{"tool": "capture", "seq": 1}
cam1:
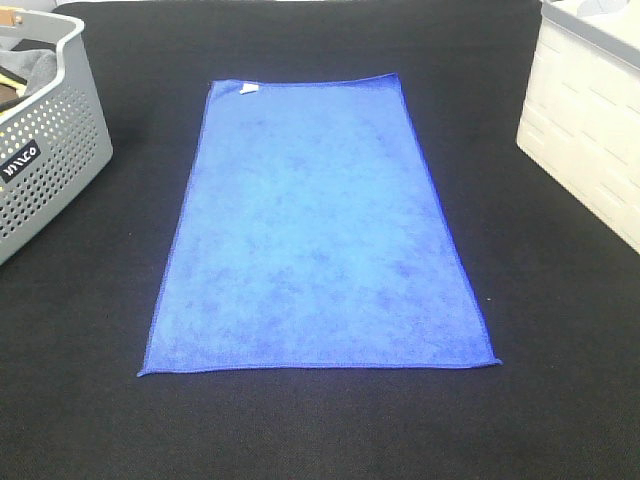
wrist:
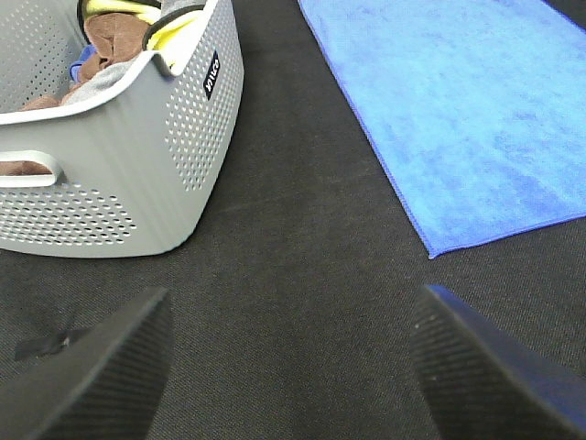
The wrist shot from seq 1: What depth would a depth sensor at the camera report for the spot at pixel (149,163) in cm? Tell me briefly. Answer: Somewhere near 36.5 cm.
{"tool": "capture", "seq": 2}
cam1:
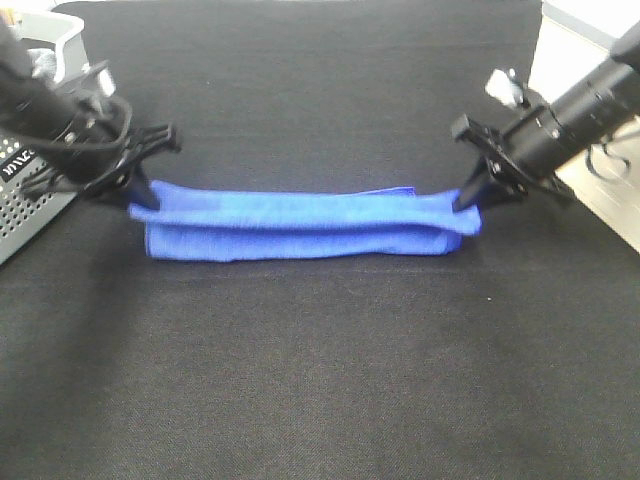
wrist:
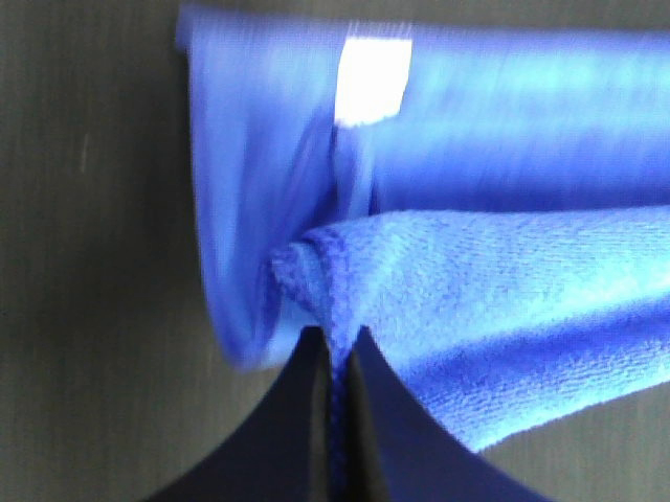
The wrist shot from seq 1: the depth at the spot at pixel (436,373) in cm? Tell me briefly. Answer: Approximately 10.5 cm.
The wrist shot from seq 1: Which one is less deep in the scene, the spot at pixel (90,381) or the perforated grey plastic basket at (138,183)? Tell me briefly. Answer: Pretty sure it's the spot at pixel (90,381).
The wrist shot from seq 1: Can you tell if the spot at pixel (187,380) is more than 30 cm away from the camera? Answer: Yes.
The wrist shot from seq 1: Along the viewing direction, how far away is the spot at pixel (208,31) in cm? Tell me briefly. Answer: The depth is 44.9 cm.
